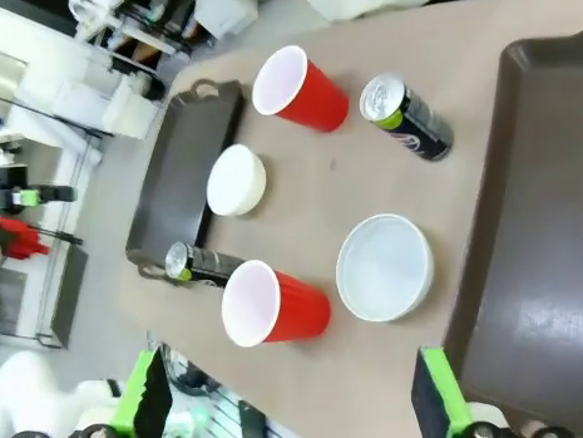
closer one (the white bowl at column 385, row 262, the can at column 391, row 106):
The can
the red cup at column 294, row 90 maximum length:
126mm
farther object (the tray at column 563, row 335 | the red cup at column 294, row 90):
The red cup
